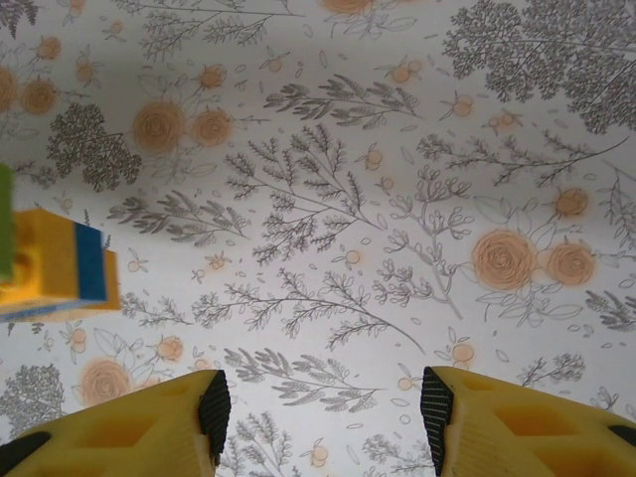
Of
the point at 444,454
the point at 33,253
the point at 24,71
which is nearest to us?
the point at 444,454

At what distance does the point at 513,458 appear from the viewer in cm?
5.5

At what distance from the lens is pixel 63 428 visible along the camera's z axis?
65 mm

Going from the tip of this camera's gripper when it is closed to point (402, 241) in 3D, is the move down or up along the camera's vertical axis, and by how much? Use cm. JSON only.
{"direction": "up", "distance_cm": 3.3}

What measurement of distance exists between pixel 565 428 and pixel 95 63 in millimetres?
360

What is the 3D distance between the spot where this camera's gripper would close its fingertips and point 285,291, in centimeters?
17.6

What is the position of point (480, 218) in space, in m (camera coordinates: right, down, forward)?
(0.105, -0.013, 0.254)

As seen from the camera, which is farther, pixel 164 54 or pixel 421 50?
pixel 164 54

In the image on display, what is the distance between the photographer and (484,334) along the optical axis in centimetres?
24.9

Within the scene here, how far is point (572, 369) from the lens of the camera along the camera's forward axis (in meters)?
0.240

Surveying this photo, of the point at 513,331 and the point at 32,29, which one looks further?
the point at 32,29

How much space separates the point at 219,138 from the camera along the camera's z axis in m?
0.281

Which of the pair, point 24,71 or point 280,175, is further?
point 24,71

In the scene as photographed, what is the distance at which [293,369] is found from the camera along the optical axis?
0.864ft

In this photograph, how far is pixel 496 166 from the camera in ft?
0.835

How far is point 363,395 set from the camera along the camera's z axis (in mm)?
256

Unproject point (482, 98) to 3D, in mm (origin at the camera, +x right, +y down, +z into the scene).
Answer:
(108, -93, 258)

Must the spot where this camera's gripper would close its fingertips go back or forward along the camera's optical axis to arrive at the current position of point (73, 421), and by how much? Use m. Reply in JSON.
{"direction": "back", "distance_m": 0.026}

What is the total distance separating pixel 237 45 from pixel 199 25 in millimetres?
35

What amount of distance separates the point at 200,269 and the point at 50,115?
0.174m

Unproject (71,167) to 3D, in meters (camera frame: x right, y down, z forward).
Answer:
(-0.192, -0.054, 0.295)

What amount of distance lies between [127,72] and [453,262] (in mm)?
278

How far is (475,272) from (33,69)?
368mm

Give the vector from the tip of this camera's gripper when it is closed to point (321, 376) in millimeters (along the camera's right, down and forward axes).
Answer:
(-1, 57, 167)

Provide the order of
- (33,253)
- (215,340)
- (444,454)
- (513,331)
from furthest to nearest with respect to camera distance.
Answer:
(215,340) → (513,331) → (33,253) → (444,454)

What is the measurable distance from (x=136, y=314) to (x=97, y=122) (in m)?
0.149

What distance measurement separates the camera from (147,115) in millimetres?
289
